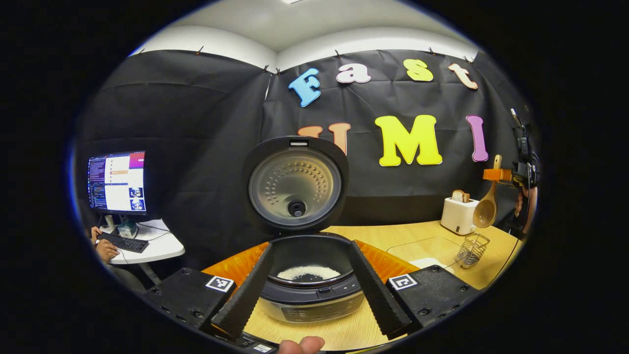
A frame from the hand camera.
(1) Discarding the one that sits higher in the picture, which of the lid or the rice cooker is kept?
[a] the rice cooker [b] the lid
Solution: a
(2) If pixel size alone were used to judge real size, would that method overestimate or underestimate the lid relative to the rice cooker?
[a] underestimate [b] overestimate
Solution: a
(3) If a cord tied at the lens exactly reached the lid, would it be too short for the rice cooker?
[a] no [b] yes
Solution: a
